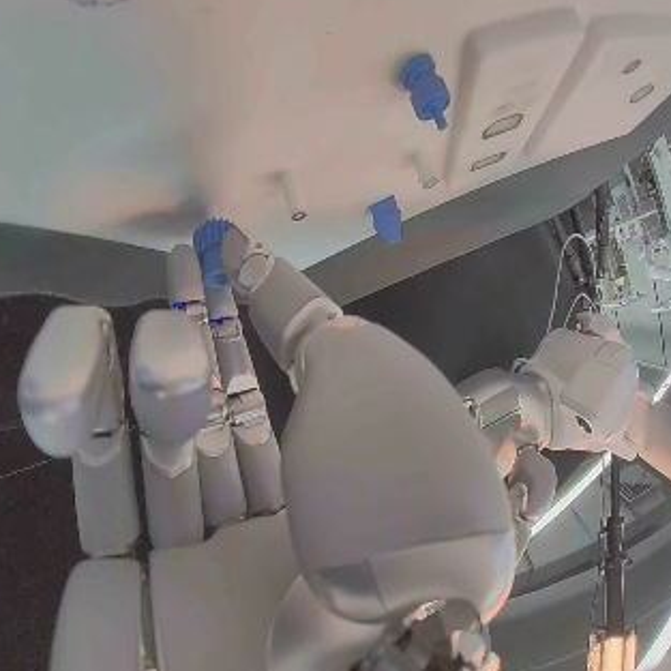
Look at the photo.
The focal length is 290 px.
Q: How far into the scene is the point at (389,39), counting from the camera? [metres] Reply in plain English.
A: The z-distance from the camera to the point at (389,39) is 0.076 m.
Q: What distance is the point at (266,95) from the camera at? [metres] Reply in plain English.
A: Seen from the camera, the point at (266,95) lies at a depth of 0.081 m.
Q: From this vantage point, how far off is the point at (251,80)? [metres] Reply in plain English.
A: Seen from the camera, the point at (251,80) lies at a depth of 0.073 m.
Q: Estimate depth: the point at (213,172). [metres] Reply in plain English.
A: The distance between the camera and the point at (213,172) comes out to 0.105 m.
Q: Let me know whether the point at (528,281) is farther from the camera than 0.3 m.
A: yes
Q: The point at (266,95) is how far from the point at (528,281)? [metres] Reply in plain English.
A: The direct distance between the point at (528,281) and the point at (266,95) works out to 0.717 m.
Q: Using depth, how far is the point at (251,80) from the point at (254,151)? [metres] Reply in plain English.
A: The real-world distance between the point at (251,80) and the point at (254,151) is approximately 0.032 m.
